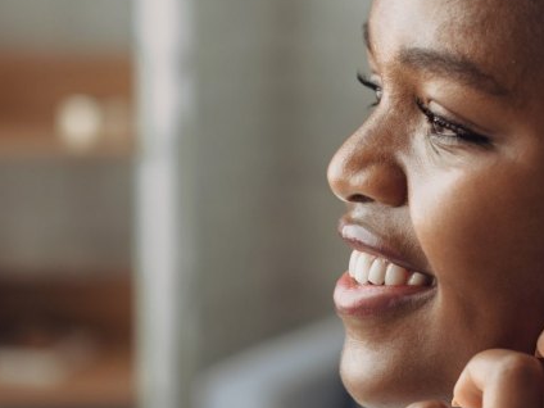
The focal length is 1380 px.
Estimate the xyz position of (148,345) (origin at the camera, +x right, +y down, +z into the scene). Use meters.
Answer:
(-0.26, 0.29, 2.85)

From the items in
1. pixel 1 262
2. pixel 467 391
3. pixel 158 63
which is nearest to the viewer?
pixel 467 391

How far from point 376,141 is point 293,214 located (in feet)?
10.0

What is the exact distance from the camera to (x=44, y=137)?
2794 mm

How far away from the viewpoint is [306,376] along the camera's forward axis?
2950 millimetres

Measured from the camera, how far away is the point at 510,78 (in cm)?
64

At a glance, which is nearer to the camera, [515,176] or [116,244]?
[515,176]

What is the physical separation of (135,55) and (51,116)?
23 centimetres

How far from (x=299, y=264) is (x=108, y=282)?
2.35ft

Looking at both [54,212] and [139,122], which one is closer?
[139,122]

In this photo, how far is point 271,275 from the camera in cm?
375

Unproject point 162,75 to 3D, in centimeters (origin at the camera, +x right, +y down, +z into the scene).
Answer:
(-22, -26, 278)

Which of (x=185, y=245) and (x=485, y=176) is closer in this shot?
(x=485, y=176)

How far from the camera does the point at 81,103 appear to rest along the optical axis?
9.76 feet

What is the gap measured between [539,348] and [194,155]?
9.20ft

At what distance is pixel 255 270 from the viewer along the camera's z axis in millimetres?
3721

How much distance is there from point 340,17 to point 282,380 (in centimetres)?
116

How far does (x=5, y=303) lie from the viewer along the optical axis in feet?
10.6

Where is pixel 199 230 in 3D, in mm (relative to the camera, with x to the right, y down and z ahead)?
(-184, 67, 3518)

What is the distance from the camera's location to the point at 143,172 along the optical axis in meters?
2.81

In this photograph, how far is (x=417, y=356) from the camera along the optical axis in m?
0.70

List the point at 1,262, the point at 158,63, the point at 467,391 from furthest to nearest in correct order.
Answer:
the point at 1,262
the point at 158,63
the point at 467,391

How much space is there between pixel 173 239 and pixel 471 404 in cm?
224
